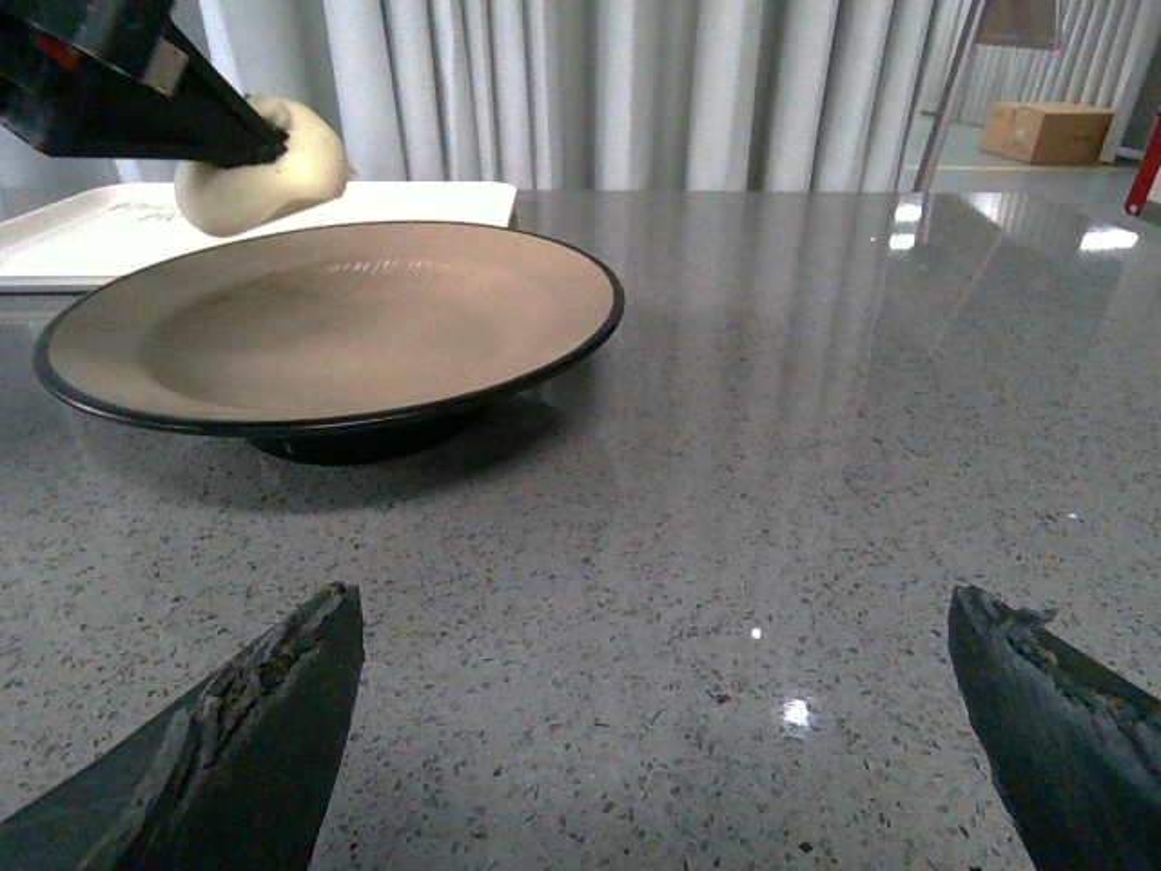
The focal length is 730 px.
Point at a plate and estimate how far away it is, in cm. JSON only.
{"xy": [287, 340], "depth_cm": 33.7}
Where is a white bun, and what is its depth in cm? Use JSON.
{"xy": [220, 200], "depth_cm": 31.0}
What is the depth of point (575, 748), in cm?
17.3
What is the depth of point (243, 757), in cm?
7.1
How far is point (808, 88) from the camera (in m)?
0.660
